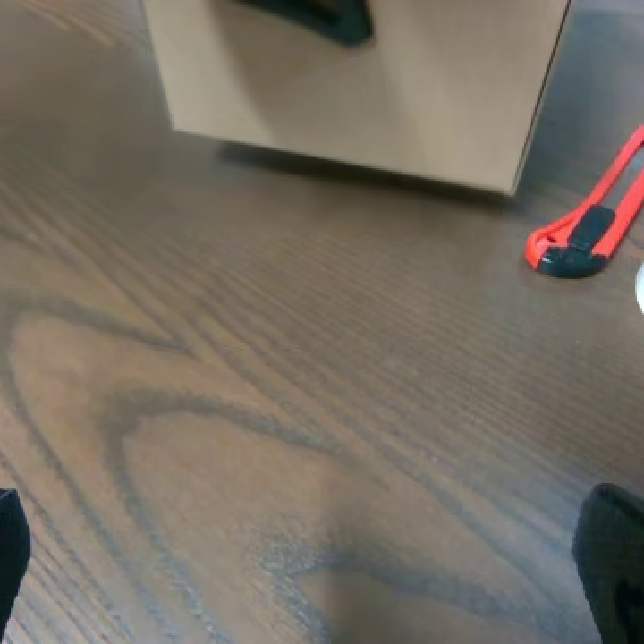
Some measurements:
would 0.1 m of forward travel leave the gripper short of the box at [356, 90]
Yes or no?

yes

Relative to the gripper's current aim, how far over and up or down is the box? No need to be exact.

right by 0.03 m, then up by 0.06 m

